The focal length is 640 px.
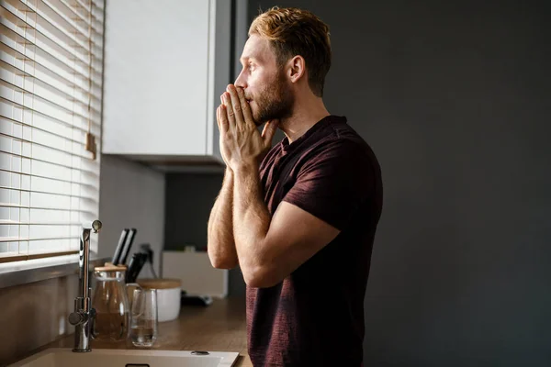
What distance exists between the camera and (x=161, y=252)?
3.06m

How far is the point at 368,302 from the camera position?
343cm

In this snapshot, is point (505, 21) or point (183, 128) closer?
point (183, 128)

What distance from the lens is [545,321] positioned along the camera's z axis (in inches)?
134

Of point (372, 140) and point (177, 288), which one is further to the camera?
point (372, 140)

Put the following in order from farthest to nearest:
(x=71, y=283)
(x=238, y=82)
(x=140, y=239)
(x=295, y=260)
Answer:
1. (x=140, y=239)
2. (x=71, y=283)
3. (x=238, y=82)
4. (x=295, y=260)

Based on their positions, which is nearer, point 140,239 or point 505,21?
point 140,239

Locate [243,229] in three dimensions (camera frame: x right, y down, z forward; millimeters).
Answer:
(-63, 93, 1271)

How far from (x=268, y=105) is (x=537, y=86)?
250 cm

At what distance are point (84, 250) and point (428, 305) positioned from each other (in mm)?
2236

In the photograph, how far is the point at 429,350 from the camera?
339cm

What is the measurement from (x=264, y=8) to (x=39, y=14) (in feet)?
6.26

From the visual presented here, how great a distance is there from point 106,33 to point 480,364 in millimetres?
2525

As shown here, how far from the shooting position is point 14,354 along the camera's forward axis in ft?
5.04

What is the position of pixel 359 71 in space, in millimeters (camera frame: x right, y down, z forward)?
(459, -615, 3480)

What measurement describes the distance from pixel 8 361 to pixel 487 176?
2.67 meters

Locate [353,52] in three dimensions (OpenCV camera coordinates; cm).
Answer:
(42, -72, 348)

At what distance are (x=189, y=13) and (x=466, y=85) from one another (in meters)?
1.87

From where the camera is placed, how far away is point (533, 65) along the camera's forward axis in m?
3.47

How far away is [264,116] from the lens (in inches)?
57.3

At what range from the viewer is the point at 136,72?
2.16 m

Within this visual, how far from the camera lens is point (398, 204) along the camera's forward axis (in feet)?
11.3

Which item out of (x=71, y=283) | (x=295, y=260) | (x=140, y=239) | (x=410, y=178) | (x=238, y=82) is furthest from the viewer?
(x=410, y=178)
